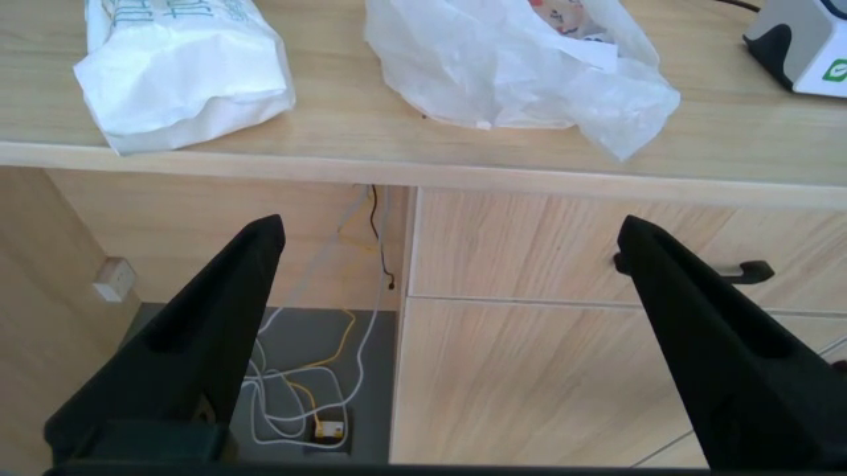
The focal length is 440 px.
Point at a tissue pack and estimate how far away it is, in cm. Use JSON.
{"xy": [185, 66], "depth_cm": 24.0}
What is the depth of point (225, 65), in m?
0.248
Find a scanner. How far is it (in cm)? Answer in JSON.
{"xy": [807, 48], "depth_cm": 37.1}
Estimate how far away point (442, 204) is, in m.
0.315
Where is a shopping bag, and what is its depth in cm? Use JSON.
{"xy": [515, 66], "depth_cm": 23.0}
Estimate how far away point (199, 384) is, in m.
0.075
